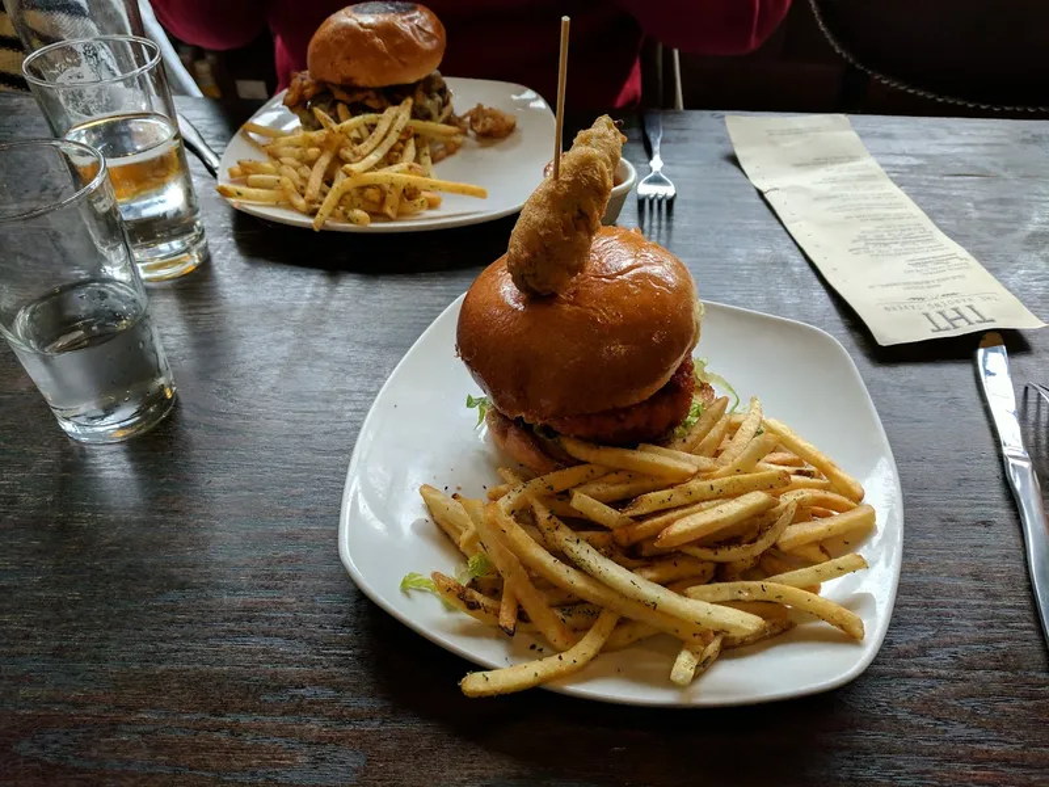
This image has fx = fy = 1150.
- Need the closer of the glass of water at pixel x=127, y=141 and the fried chicken sandwich at pixel x=580, y=322 to the camera.
- The fried chicken sandwich.
- distance from camera to the white ceramic plate at pixel x=468, y=463, in cm?
- 56.8 centimeters.
- Any idea how far the fried chicken sandwich at pixel x=580, y=322 is from the glass of water at pixel x=127, y=141, in cm?
- It comes to 33.4 centimeters.
